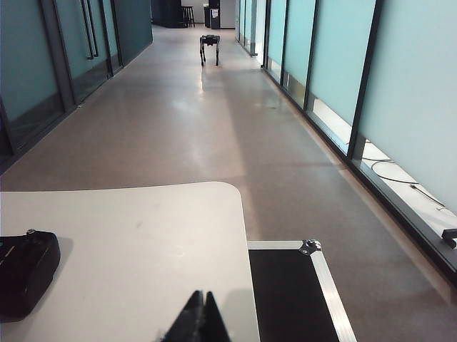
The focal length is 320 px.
remaining end effector advance to the remote control at x=25, y=271? Answer in mm.
176 mm.
is the gripper right of the remote control at x=25, y=271
Yes.
